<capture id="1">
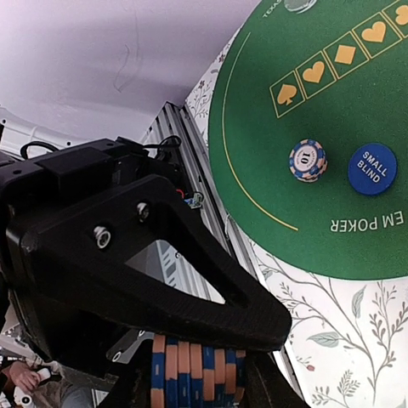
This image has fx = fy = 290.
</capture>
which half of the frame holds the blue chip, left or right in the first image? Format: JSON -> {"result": "right"}
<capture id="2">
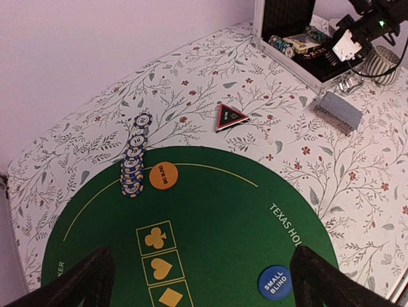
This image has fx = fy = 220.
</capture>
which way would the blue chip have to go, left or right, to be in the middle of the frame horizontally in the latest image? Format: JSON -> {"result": "left"}
